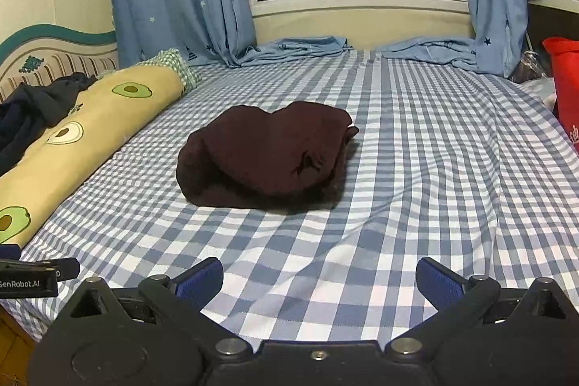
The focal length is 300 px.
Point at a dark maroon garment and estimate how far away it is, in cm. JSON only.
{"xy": [252, 158], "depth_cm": 41.7}
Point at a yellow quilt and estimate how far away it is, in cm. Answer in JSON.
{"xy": [121, 102], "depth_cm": 73.8}
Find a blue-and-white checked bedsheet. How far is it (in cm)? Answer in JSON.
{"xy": [463, 173], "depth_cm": 46.3}
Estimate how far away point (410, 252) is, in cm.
33.6
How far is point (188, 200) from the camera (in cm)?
47.1
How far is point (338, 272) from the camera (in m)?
0.315
